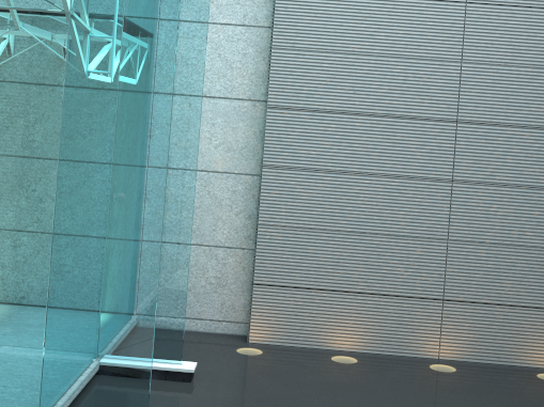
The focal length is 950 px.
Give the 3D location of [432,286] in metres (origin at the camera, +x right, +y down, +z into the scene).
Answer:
(0.83, 0.43, 4.98)

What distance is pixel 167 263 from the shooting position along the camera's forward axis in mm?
4240

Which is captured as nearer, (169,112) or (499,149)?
(169,112)

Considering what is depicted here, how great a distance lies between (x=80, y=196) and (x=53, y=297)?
14.3 inches

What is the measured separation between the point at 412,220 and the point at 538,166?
709 millimetres

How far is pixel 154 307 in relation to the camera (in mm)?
3301

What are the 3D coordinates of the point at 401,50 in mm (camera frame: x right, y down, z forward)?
(675, -796, 4894)

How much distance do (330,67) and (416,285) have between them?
1.22 meters

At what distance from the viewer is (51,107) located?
10.2 ft

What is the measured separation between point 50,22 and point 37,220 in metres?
0.64

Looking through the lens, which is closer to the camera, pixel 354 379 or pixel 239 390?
pixel 239 390

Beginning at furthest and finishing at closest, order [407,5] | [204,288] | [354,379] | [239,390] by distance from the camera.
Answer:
[204,288] > [407,5] > [354,379] > [239,390]

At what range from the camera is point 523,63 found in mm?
4879

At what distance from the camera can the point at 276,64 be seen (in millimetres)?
4908

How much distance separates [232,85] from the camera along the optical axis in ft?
16.8

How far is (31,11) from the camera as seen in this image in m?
2.78

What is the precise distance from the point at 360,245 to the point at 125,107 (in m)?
2.05

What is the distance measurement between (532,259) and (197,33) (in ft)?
6.99

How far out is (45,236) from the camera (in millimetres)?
3200

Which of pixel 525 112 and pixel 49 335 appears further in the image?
pixel 525 112

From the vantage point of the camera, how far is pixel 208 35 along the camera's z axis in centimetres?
509

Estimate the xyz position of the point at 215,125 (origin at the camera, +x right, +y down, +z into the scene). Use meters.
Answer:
(-0.31, -0.42, 5.13)

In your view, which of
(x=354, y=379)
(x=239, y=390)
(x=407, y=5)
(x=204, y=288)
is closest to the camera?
(x=239, y=390)
